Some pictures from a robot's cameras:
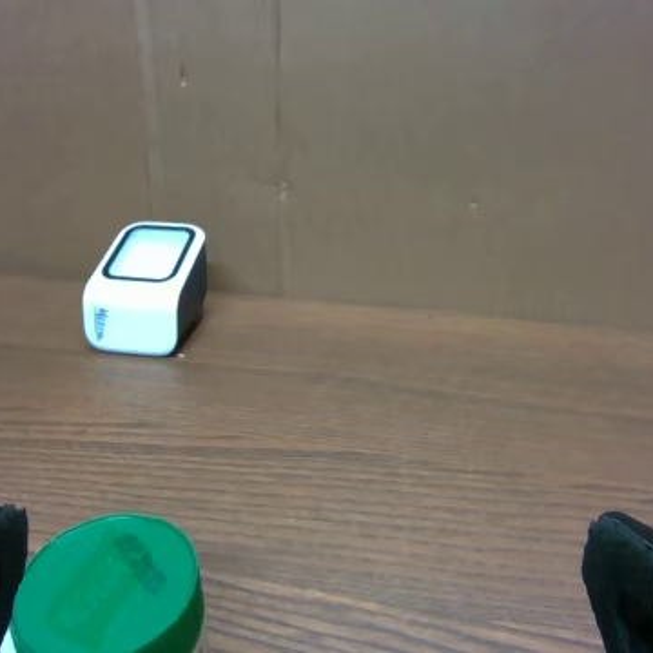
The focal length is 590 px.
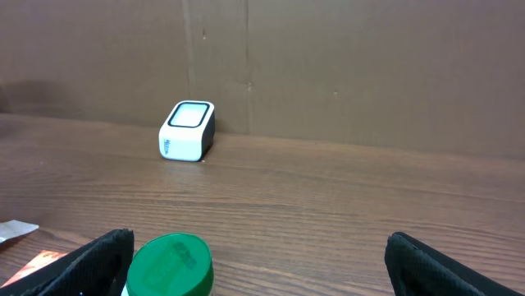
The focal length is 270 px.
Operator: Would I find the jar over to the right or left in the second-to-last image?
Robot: left
